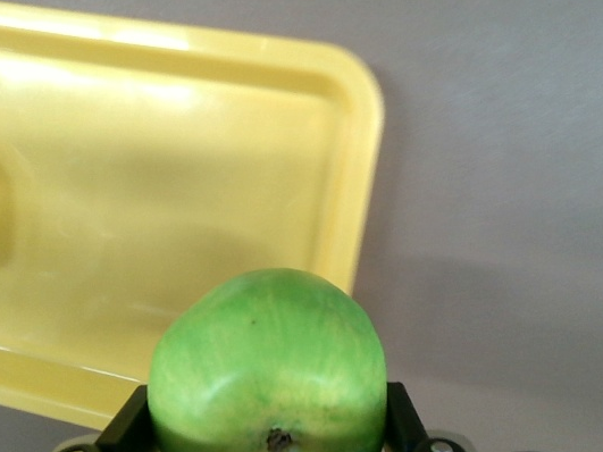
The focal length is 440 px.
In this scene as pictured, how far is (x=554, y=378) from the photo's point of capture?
27.1cm

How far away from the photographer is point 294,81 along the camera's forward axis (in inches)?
9.64

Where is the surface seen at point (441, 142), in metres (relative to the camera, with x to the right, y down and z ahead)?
(0.080, -0.048, 0.253)

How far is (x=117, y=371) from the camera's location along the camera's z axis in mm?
319

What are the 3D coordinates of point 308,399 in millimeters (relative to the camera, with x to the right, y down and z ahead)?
(2, 47, 117)

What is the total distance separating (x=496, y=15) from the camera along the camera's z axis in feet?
0.77

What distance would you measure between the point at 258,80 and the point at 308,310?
0.541ft

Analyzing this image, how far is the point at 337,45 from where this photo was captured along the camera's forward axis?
9.87 inches

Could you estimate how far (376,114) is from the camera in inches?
8.85

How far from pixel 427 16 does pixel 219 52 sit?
11.4 cm

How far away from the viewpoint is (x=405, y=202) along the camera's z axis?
26.3 cm

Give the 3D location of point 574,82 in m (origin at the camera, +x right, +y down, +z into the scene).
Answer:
(0.146, -0.077, 0.236)

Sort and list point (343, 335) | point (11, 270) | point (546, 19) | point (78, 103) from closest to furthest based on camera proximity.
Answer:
point (343, 335) < point (546, 19) < point (78, 103) < point (11, 270)

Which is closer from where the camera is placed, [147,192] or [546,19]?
[546,19]

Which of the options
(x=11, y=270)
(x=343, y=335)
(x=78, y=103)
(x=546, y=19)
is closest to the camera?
(x=343, y=335)

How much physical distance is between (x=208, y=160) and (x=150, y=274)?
0.09 metres

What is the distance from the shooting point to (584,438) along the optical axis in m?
0.28

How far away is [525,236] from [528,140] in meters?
0.06

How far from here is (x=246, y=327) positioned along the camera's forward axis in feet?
0.41

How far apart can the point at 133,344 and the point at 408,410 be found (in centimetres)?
24.0

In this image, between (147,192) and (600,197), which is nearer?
(600,197)

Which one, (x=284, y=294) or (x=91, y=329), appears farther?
(x=91, y=329)

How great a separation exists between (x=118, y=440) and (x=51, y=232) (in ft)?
0.75
